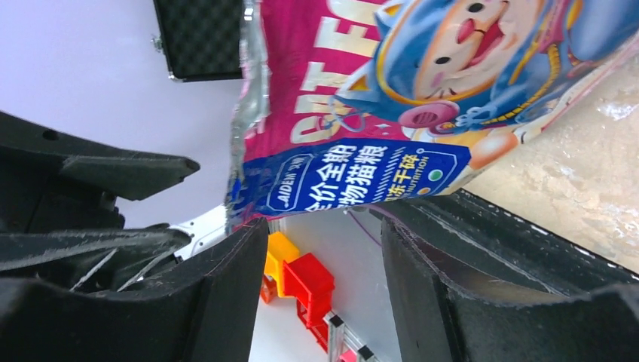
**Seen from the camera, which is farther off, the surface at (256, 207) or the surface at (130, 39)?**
The surface at (130, 39).

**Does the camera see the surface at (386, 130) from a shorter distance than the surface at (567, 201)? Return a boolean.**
True

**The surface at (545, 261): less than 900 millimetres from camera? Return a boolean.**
True

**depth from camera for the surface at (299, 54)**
149 millimetres.

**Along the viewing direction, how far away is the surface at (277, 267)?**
872 millimetres.

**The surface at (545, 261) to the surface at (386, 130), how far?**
279 millimetres.

